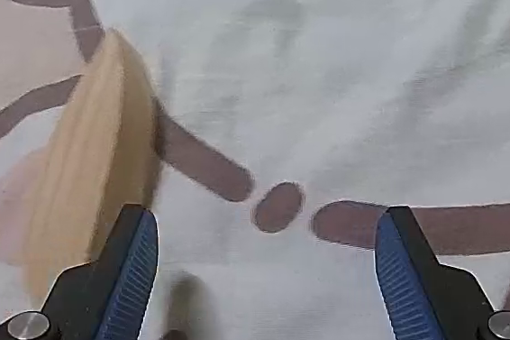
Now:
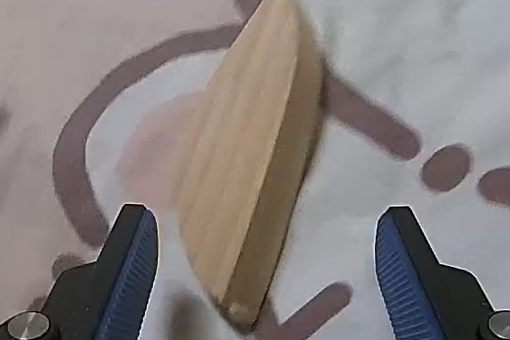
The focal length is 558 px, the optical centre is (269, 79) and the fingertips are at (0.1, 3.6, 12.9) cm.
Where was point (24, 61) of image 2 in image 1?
out of view
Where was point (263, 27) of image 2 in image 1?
[95, 79]
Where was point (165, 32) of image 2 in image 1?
[21, 89]
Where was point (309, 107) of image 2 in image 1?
[142, 156]
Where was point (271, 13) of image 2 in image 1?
[102, 64]
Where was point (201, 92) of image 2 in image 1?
[44, 149]
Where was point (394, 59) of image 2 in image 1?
[228, 97]
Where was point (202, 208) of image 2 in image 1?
[42, 266]
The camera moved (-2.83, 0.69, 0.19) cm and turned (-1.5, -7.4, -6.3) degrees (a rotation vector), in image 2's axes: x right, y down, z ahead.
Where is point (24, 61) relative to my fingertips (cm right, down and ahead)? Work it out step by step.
In image 1: out of view, so can't triangulate
Depth by eye ≈ 21.6 cm
Right of the camera ≈ -10.1 cm
Down from the camera ≈ -0.7 cm
Offset = (right, down, depth) − fingertips = (-10.1, -0.7, 21.6) − (0.1, 3.6, 12.9) = (-10.2, -4.3, 8.7) cm
Would closing now pinch that exact spot? no
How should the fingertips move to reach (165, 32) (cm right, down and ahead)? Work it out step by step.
In image 1: (21, 89)
Lens distortion: too large to triangulate
Depth by eye ≈ 19.8 cm
Right of the camera = (x − centre x) × depth ÷ focal length = (165 − 269) × 19.8 ÷ 558 = -3.7 cm
Down from the camera = (y − centre y) × depth ÷ focal length = (32 − 79) × 19.8 ÷ 558 = -1.7 cm
Offset = (right, down, depth) − fingertips = (-3.7, -1.7, 19.8) − (0.1, 3.6, 12.9) = (-3.8, -5.3, 6.9) cm
Would closing now pinch that exact spot? no
